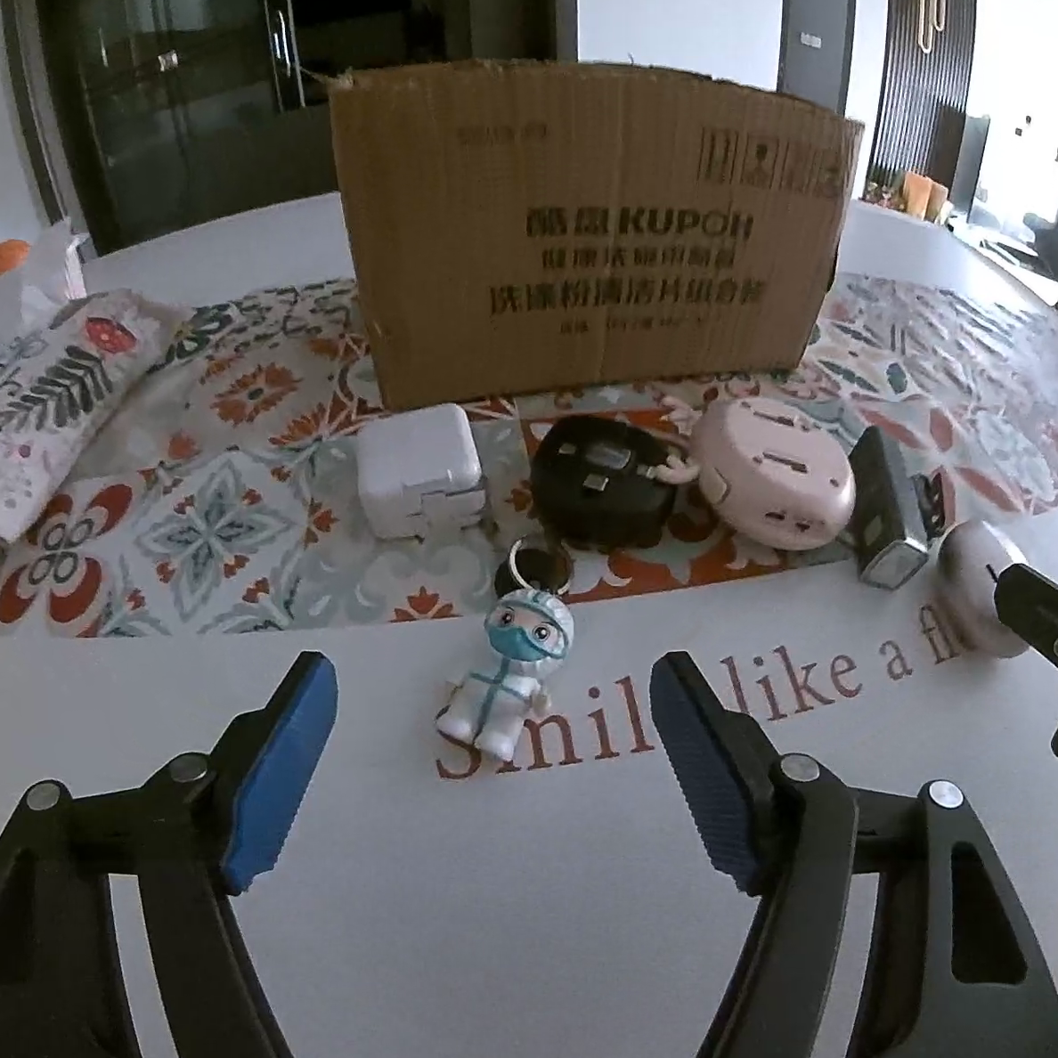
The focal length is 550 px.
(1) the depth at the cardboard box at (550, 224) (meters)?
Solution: 0.189 m
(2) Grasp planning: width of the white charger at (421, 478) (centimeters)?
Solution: 4.3 cm
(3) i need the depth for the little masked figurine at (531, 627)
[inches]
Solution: 5.9 in
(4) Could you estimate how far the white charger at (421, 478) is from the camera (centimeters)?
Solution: 18.5 cm
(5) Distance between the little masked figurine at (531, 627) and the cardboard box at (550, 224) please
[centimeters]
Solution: 14.9 cm
